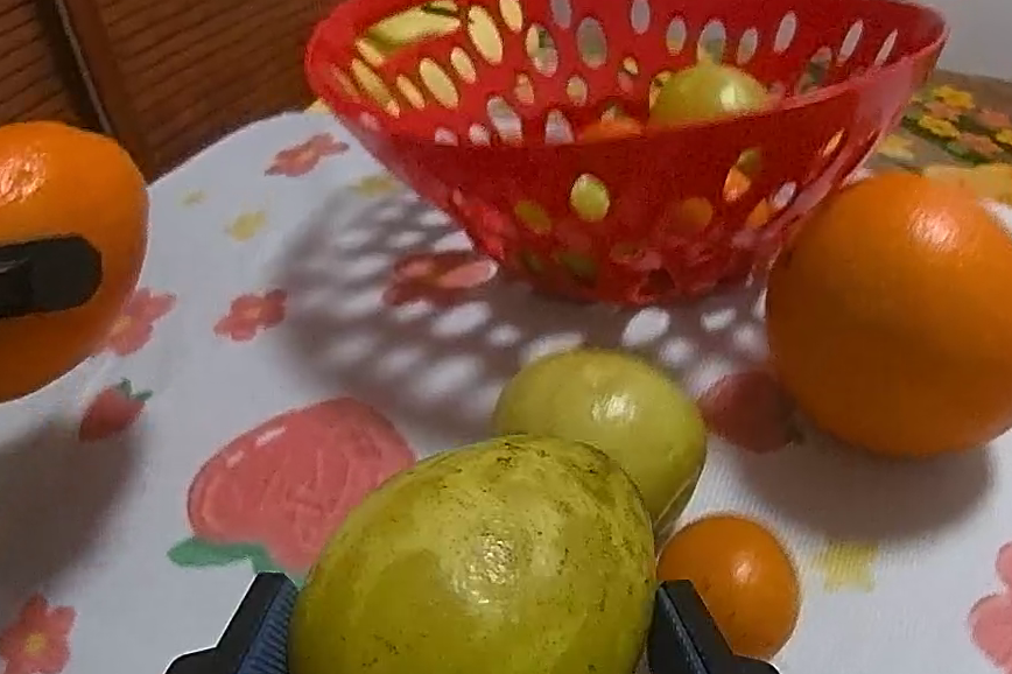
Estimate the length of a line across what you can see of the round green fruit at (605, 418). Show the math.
Actual size ≈ 5.1 cm
Endpoints: (525, 366), (697, 479)
Size in the image = √((697 − 525)² + (479 − 366)²) = 206 px
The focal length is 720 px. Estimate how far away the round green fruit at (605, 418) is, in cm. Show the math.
Distance from the camera = focal length × actual size ÷ size in the image = 720 × 5.1 ÷ 206 = 17.8 cm
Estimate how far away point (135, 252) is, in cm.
18.6
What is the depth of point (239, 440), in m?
0.243
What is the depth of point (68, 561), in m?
0.213
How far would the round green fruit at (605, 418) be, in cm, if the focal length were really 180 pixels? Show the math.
Distance from the camera = focal length × actual size ÷ size in the image = 180 × 5.1 ÷ 206 = 4.5 cm
